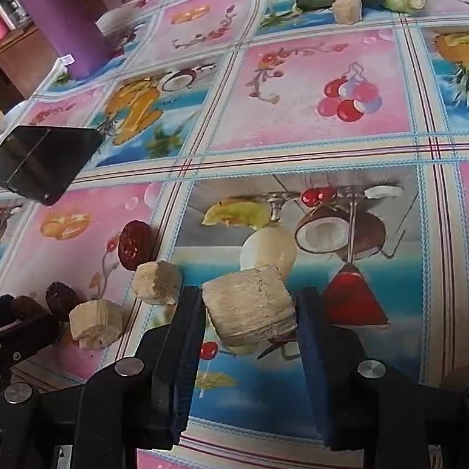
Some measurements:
| range to the beige block at (250, 304) (mm) | 112 |
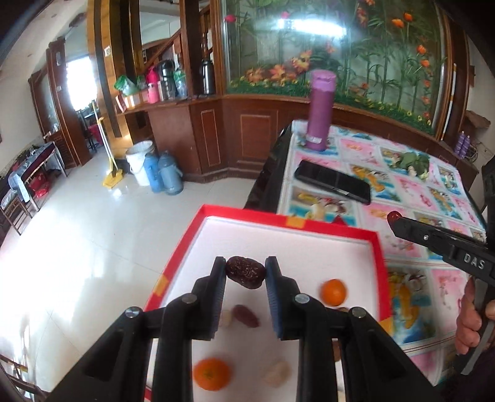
| range to the dark wrinkled date at (244, 271) (mm) | 116 |
